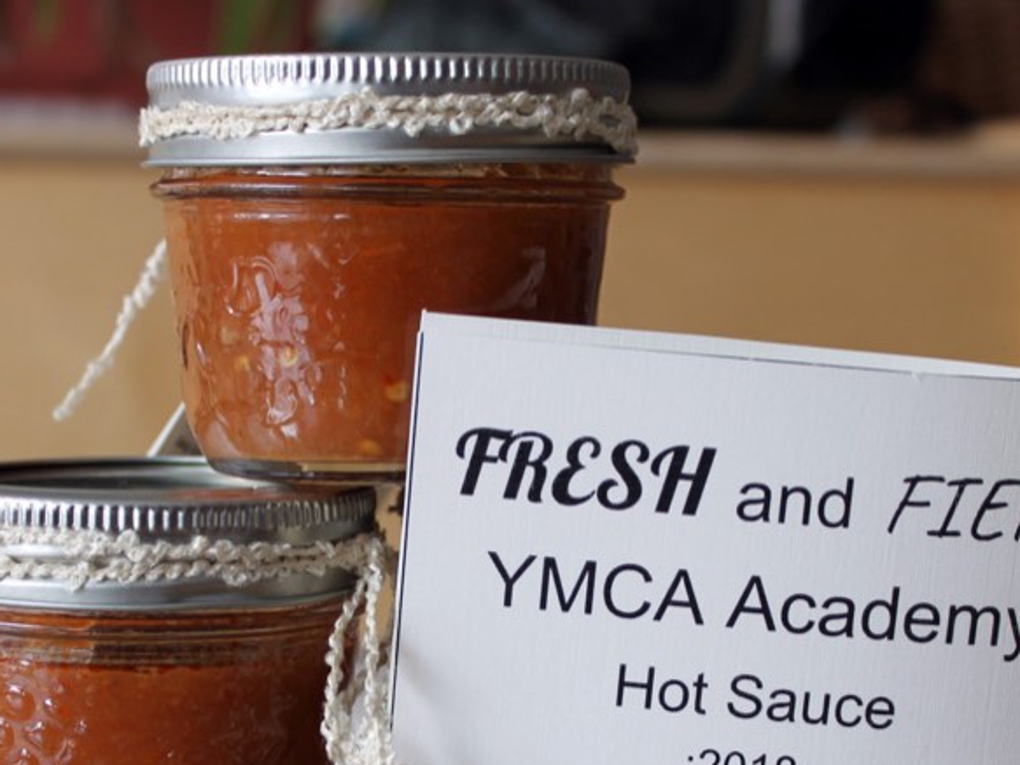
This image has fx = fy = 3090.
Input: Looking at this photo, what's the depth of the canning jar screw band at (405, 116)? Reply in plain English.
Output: I'd say 18.6 inches.
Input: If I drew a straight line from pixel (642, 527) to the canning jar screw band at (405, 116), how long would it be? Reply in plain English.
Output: Straight line: 2.9 inches.
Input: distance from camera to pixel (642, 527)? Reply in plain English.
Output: It's 18.5 inches away.
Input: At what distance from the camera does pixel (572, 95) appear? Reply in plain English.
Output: Approximately 19.0 inches.
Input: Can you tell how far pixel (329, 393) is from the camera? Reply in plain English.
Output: 19.4 inches, roughly.
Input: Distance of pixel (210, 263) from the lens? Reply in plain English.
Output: That's 19.7 inches.
